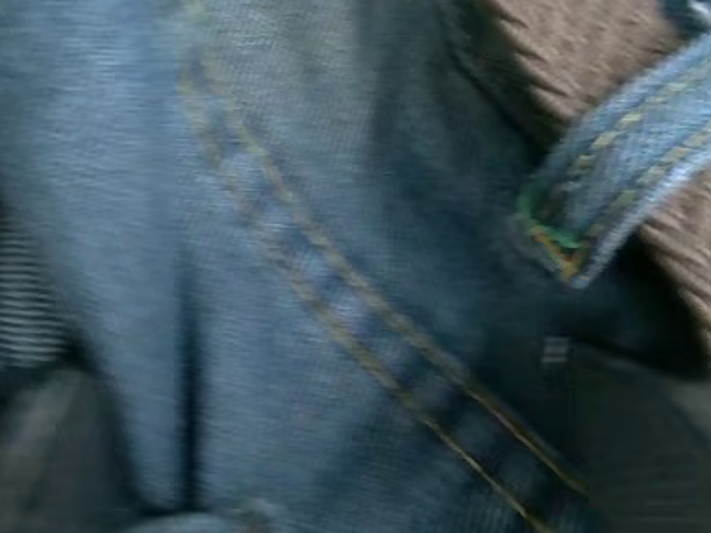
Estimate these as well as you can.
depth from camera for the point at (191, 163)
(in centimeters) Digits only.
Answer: 8.9
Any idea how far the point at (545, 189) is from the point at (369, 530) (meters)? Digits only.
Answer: 0.049
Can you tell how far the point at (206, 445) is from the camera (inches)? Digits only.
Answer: 3.5
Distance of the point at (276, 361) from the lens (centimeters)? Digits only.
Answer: 9.3
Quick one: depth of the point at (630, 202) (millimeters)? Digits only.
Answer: 86
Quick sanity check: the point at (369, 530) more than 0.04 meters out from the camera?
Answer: yes
